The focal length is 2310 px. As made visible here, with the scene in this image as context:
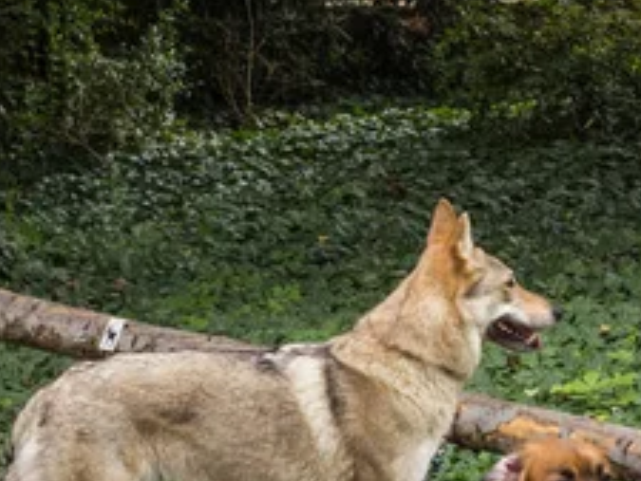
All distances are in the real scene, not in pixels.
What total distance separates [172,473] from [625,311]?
5166 millimetres

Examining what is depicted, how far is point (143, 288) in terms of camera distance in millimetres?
15587

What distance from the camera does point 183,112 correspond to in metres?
26.0

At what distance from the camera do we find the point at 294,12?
26910mm

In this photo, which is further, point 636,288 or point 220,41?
point 220,41

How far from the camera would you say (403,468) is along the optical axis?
813cm

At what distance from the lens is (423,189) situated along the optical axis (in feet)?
64.1

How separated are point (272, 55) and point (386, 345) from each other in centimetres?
1904

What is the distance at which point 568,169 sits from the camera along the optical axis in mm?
19637

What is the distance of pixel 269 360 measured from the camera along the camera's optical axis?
8385mm

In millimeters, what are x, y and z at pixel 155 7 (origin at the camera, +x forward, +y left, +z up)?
(25828, 1814, 2574)

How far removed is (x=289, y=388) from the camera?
823 centimetres

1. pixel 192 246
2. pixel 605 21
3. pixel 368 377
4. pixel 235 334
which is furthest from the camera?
pixel 605 21

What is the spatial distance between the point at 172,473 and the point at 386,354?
2.84ft

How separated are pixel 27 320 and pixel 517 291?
377 cm

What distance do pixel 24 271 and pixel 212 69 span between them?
11.1 meters

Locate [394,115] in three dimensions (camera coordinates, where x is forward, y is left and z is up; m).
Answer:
(25.54, -0.82, 1.38)

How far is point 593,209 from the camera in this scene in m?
17.7

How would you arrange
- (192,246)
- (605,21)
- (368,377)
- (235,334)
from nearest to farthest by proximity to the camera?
(368,377) → (235,334) → (192,246) → (605,21)

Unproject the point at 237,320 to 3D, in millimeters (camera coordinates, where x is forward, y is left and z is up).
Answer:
(13791, 489, -474)

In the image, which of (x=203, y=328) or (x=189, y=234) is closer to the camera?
(x=203, y=328)

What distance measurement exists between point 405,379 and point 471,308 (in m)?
0.34

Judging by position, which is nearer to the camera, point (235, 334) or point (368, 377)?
point (368, 377)
